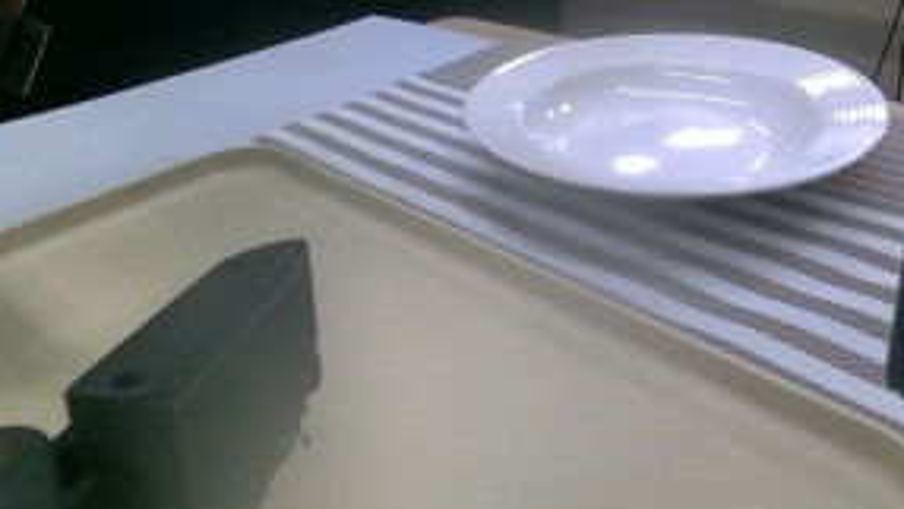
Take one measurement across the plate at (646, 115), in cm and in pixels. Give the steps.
True size ≈ 20.2 cm
Edges: (466, 116), (886, 116)
Apparent size = 886 - 466 = 420 px
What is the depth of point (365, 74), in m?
0.520
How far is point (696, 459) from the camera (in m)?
0.199
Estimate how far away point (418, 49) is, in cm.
56.4
